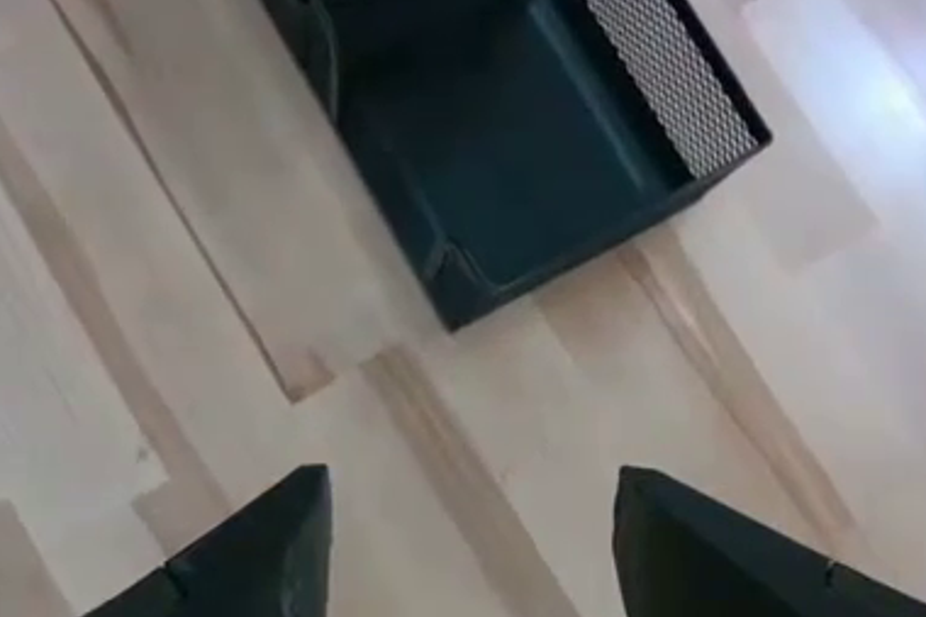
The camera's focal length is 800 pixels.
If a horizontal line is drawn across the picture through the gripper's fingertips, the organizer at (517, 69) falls above it.
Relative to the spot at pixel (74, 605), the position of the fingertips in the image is higher.
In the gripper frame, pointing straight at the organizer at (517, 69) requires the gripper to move up.
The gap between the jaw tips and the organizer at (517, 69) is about 21.7 centimeters.
